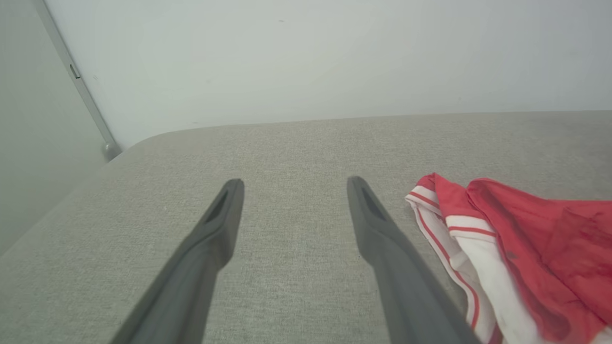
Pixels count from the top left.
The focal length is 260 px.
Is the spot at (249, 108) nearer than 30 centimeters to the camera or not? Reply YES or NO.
NO
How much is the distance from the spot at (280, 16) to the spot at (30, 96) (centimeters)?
Around 59.7 centimeters
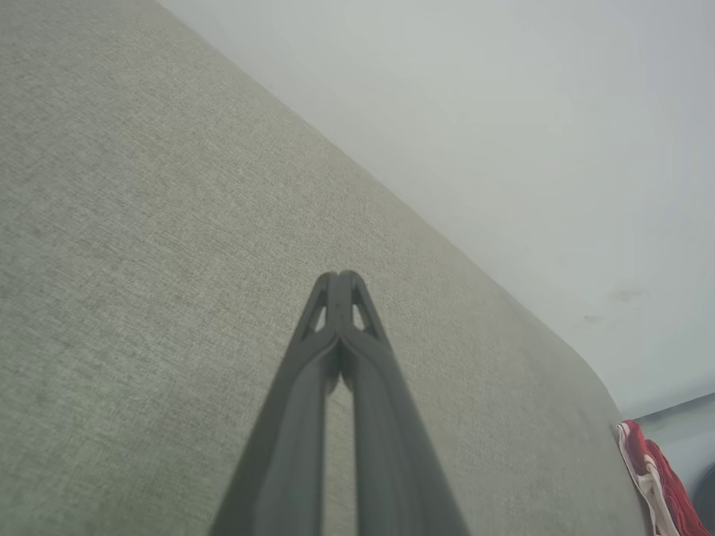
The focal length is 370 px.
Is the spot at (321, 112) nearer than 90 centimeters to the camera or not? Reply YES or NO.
YES
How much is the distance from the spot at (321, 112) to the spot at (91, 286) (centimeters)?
Around 52.5 centimeters
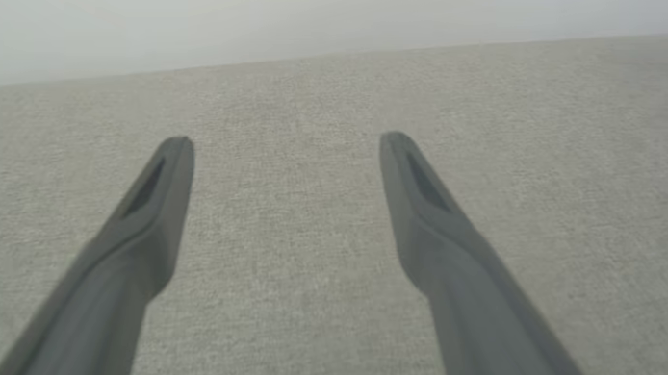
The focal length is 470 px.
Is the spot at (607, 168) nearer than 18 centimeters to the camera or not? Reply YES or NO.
NO
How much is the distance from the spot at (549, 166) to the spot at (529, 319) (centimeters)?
Around 22.9 centimeters
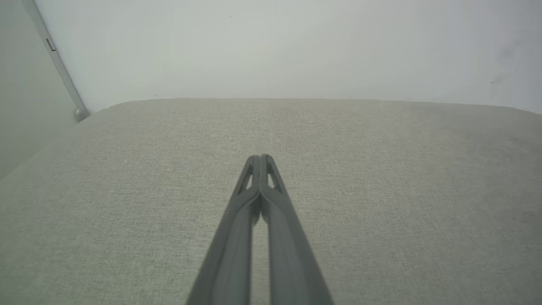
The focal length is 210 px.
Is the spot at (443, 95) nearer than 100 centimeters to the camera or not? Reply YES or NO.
YES
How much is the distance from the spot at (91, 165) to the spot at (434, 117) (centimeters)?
Around 59.5 centimeters
